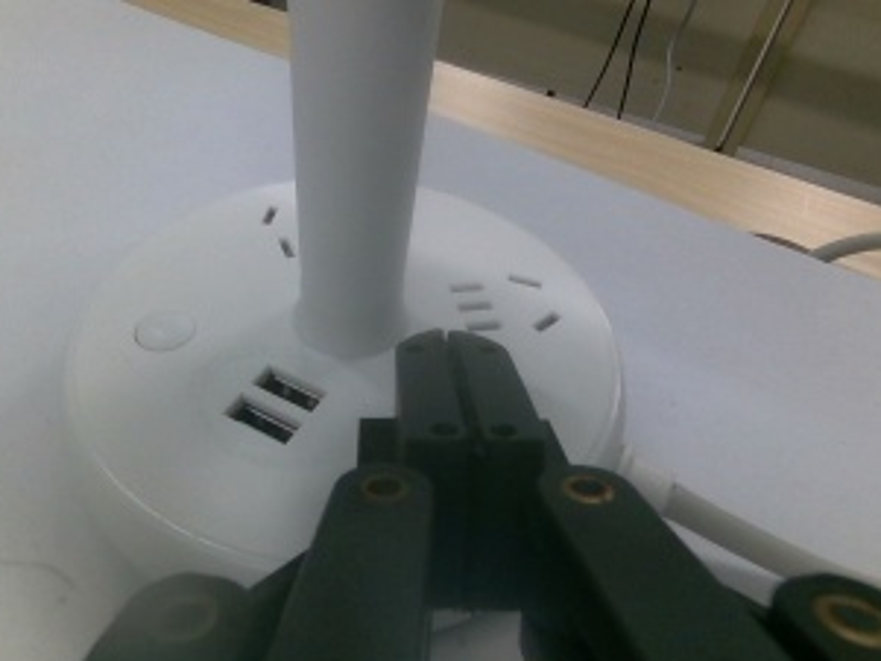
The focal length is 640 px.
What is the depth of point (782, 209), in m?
0.273
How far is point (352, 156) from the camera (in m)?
0.096
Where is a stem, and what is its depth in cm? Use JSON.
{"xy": [361, 162], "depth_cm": 9.6}
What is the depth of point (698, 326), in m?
0.186
